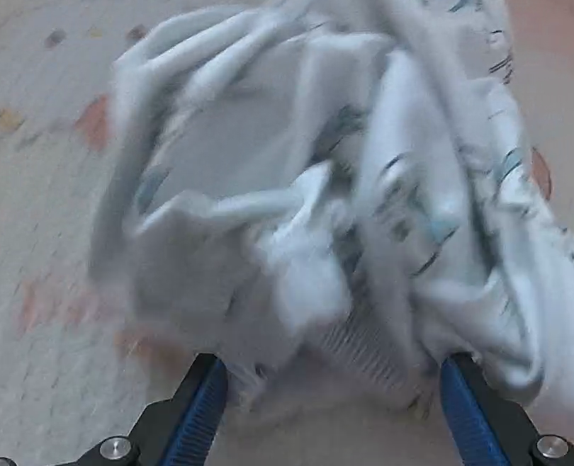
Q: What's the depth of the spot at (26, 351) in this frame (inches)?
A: 4.9 in
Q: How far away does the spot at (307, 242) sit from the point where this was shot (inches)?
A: 3.6 in
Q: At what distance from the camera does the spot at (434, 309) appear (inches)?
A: 4.0 in
